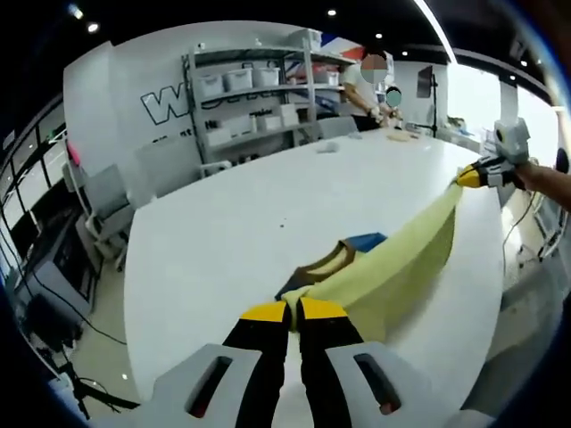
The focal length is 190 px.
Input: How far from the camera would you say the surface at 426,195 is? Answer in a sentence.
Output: In this image, the depth of the surface at 426,195 is roughly 0.55 m.
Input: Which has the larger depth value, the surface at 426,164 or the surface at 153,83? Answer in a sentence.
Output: Comparing the surface at 153,83 and the surface at 426,164, the more distant object is the surface at 153,83.
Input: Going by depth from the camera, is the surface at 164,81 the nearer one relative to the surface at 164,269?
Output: No
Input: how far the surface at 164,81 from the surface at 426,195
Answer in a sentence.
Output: Measured in 3D, the distance from the surface at 164,81 to the surface at 426,195 is 2.82 m.
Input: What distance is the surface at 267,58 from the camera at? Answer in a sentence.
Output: Seen from the camera, the surface at 267,58 lies at a depth of 2.15 m.
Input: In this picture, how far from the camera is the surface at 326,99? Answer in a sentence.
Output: Measured from the camera, the surface at 326,99 is 3.20 m away.
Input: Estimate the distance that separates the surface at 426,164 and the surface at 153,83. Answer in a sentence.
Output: Measured point to point, the surface at 426,164 and the surface at 153,83 are 2.87 m apart.
